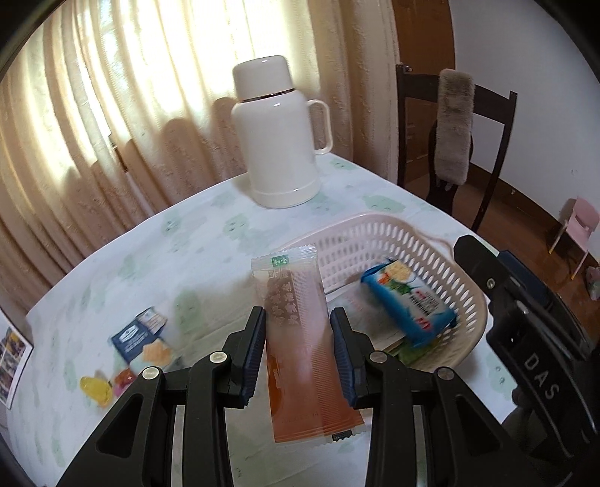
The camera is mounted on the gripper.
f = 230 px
Which of the pale pink basket at [375, 221] and the spot at pixel [332, 400] is at the greater distance from the camera?
pale pink basket at [375, 221]
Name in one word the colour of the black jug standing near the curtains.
White
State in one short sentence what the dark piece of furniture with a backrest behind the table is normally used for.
It is normally used for sitting on.
which one is more distant the spot at pixel [478, 197] or the orange sweet at [124, 377]
spot at pixel [478, 197]
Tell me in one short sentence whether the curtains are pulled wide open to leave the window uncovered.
No, the curtains are drawn across the window.
